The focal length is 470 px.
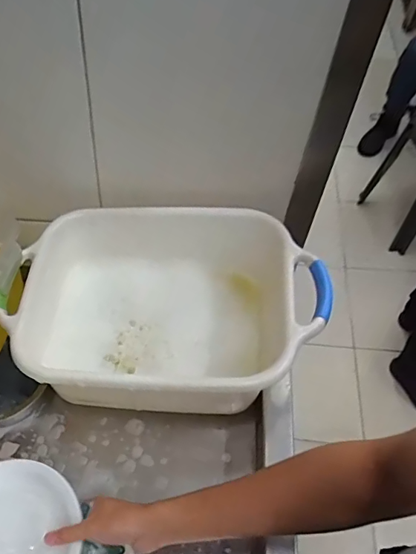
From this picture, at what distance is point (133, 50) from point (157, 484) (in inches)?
21.95

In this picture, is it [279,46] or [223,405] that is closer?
[279,46]

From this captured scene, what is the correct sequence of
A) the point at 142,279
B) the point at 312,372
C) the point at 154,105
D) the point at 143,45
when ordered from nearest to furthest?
the point at 143,45 < the point at 154,105 < the point at 142,279 < the point at 312,372

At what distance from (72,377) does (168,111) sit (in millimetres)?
378

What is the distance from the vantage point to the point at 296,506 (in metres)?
0.46

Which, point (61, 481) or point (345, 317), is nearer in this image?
point (61, 481)

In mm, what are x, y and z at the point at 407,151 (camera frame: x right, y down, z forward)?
(836, -496, 2470)

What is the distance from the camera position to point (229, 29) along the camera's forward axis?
55.6cm

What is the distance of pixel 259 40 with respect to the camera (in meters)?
0.56

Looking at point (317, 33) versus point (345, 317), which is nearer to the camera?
point (317, 33)

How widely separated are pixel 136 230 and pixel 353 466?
1.570 feet

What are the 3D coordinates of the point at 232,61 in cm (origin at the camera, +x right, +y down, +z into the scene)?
(1.8, -22.5, 60.4)

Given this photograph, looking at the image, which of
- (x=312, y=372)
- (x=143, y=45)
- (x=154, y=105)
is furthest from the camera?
(x=312, y=372)

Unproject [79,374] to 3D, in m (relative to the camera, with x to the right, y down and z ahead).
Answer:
(-0.161, 0.123, 0.566)

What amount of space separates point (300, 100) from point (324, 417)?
130.7 centimetres

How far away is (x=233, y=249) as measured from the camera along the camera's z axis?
771mm

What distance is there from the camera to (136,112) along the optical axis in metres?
0.71

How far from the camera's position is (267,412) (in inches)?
26.26

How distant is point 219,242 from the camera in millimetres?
771

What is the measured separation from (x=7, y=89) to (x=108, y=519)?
0.64m

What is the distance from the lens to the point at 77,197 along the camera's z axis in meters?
0.86

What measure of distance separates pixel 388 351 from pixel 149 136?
1.47m

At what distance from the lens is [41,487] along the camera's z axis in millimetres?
551
